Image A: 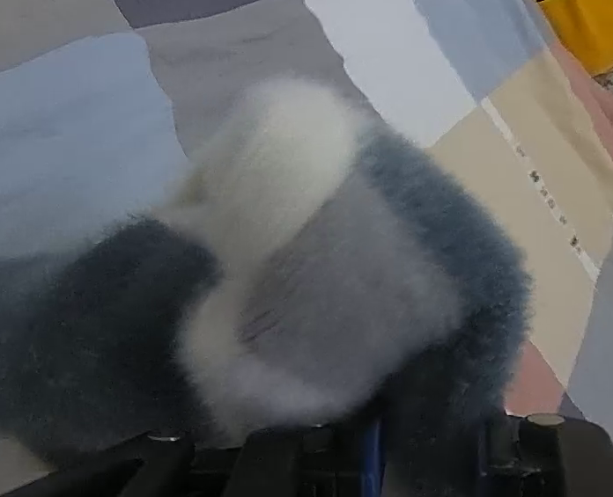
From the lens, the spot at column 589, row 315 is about 26 in away.
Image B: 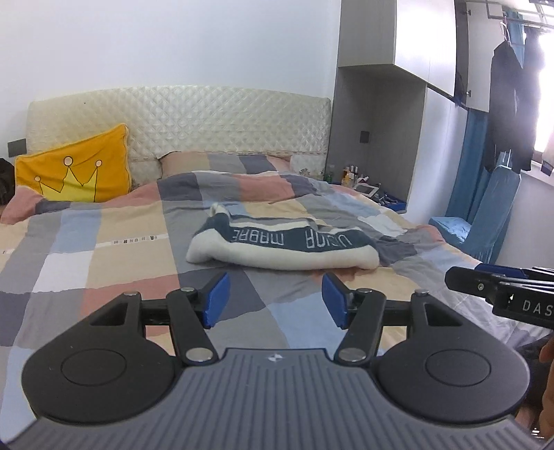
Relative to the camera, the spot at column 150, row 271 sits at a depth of 24 in.
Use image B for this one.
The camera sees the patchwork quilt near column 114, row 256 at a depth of 25 in.
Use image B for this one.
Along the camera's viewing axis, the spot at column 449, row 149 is 65 in out.
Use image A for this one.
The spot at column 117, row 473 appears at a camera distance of 4 in.
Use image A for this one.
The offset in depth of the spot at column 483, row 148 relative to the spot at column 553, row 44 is -9 in.
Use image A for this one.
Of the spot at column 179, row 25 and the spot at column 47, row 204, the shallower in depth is the spot at column 47, row 204.
